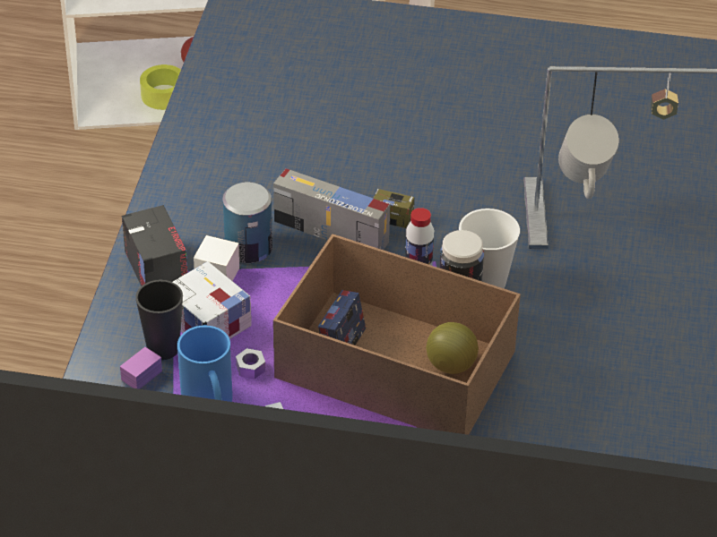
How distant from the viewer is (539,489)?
2.347m

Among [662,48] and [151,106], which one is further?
[151,106]

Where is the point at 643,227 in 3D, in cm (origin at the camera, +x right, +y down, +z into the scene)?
(45.1, -6.5, 321.3)

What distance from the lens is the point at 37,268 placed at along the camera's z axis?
424.5 cm

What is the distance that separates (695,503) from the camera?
7.603ft

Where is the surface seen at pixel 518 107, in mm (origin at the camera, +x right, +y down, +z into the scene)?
(270, -272, 3425)

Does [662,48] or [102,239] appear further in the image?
[102,239]

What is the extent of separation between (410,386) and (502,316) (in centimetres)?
20.6

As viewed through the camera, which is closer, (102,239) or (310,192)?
(310,192)

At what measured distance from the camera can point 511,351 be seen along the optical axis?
2989mm

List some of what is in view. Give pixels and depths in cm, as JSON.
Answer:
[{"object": "mug", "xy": [588, 150], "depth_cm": 307.2}]

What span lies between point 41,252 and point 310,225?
49.31 inches

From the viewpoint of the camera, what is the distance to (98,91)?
4659 millimetres

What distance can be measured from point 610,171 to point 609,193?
0.056 metres

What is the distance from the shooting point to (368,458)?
7.751ft

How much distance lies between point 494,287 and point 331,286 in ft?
0.903

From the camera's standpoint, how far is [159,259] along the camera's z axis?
3.042 meters

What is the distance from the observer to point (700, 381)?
2974 millimetres
